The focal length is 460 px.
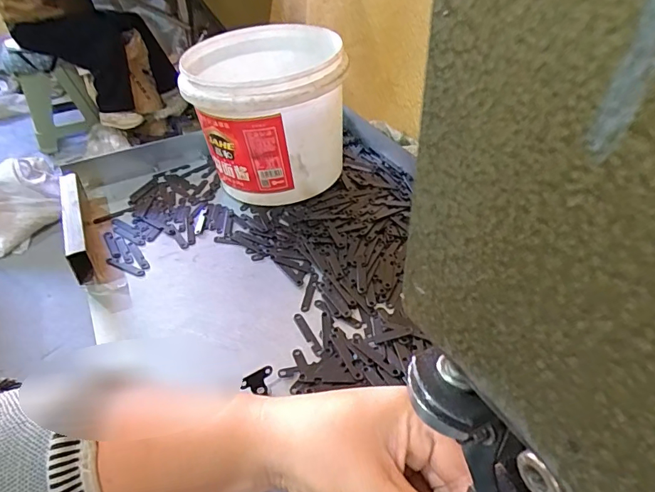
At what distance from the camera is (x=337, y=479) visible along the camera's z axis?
0.217m

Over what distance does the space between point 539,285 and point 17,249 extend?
6.776 ft

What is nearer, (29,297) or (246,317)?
(246,317)

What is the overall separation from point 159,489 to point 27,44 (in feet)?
8.158

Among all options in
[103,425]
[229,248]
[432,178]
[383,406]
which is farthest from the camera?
[229,248]

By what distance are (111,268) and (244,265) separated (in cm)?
14.0

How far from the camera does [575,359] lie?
68 millimetres

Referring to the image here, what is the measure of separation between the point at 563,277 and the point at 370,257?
409 millimetres

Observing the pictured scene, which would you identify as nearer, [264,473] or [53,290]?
[264,473]

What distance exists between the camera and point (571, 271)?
6.3 cm

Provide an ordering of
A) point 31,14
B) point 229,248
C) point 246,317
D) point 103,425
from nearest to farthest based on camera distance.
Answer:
point 103,425, point 246,317, point 229,248, point 31,14

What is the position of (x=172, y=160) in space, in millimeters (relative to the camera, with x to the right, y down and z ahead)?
(-215, -118, 645)

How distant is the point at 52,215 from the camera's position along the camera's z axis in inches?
72.11

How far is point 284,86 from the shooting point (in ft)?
1.499

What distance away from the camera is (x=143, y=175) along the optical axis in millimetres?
625

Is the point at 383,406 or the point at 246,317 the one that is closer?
the point at 383,406

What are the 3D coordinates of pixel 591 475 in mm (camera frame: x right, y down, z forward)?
(42, 36, 73)

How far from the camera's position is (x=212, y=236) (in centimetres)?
52.5

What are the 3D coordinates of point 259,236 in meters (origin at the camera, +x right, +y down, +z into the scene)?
(-0.076, -0.010, 0.520)

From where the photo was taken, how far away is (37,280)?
1.601m

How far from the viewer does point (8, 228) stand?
1787 mm

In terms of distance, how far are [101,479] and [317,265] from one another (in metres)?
0.271

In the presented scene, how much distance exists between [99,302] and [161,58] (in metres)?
2.410
